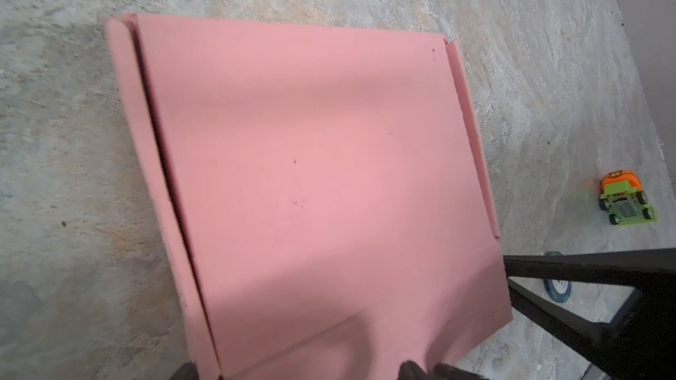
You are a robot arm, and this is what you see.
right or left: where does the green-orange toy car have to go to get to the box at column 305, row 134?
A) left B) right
A
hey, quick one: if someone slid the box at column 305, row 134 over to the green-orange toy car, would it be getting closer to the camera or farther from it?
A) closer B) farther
B
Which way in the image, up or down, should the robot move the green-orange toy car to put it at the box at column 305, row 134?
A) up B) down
A
